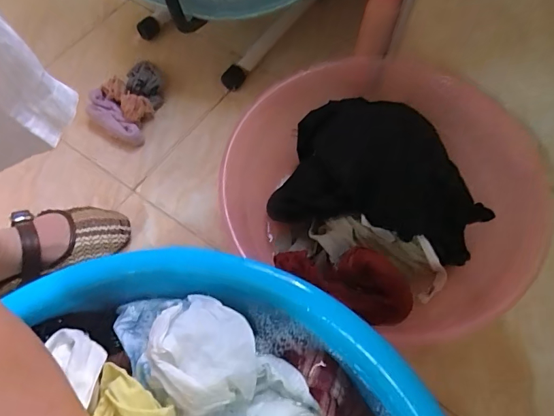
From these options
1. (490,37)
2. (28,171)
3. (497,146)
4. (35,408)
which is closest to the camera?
(35,408)

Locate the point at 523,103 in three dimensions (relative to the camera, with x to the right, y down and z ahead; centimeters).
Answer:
(31.1, -13.2, 54.1)

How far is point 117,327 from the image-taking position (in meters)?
0.371

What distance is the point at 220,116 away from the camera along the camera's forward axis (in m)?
0.638

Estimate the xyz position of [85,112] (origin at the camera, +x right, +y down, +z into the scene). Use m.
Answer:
(-0.297, -0.147, 0.635)

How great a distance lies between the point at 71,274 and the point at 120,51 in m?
0.537

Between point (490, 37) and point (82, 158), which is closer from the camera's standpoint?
point (490, 37)

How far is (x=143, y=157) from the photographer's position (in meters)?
0.635

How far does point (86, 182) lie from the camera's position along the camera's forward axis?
2.014ft

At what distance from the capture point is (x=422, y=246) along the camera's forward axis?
503 mm

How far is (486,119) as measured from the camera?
539 mm

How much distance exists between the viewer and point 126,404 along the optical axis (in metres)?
0.313

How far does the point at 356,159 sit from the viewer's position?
0.576m

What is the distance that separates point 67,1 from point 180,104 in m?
0.381

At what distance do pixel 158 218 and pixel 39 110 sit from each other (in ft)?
0.910

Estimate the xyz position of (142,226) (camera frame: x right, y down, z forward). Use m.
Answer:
(-0.189, 0.026, 0.582)

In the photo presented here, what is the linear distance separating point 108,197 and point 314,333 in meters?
0.382

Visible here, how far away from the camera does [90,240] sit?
0.532 meters

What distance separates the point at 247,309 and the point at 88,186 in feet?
1.187

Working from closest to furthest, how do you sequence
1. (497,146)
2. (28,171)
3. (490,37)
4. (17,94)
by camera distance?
(17,94), (490,37), (497,146), (28,171)

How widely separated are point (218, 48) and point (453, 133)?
1.356 ft

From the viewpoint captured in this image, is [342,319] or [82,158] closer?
[342,319]

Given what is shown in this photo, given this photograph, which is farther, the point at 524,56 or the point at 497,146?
the point at 497,146
